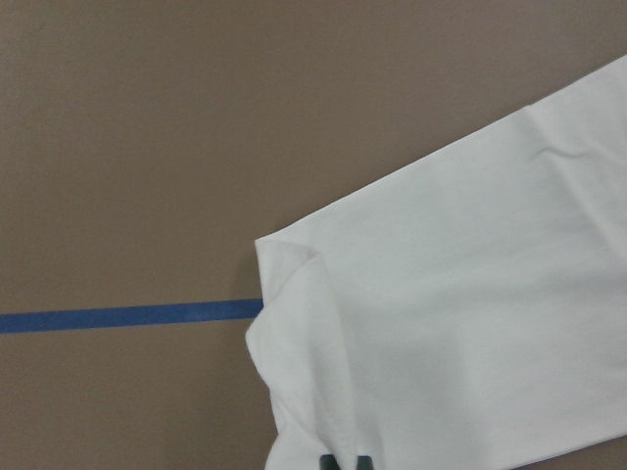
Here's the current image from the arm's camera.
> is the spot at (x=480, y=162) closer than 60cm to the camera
yes
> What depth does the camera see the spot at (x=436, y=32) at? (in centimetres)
27.4cm
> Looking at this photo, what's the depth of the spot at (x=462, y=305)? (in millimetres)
254mm
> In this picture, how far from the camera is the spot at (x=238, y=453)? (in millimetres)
241mm
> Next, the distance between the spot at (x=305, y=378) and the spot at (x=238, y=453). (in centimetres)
9.0cm
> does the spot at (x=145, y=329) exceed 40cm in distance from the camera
no
